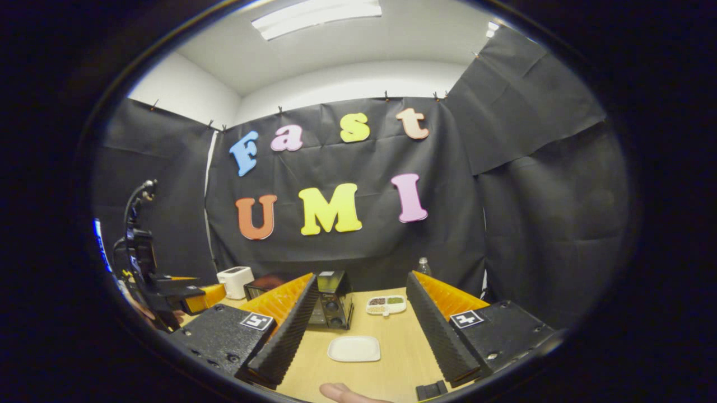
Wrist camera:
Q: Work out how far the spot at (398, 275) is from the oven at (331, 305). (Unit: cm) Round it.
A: 57 centimeters.
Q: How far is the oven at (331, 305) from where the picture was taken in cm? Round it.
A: 45 centimeters.
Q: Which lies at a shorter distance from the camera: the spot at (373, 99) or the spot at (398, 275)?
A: The spot at (398, 275).
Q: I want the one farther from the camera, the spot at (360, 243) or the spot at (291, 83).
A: The spot at (291, 83).
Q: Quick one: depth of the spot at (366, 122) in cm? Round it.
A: 110 centimeters.
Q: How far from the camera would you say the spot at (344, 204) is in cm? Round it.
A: 102 centimeters.
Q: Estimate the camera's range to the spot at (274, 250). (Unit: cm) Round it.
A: 97 centimeters.
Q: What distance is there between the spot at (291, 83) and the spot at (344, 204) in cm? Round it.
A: 168 centimeters.
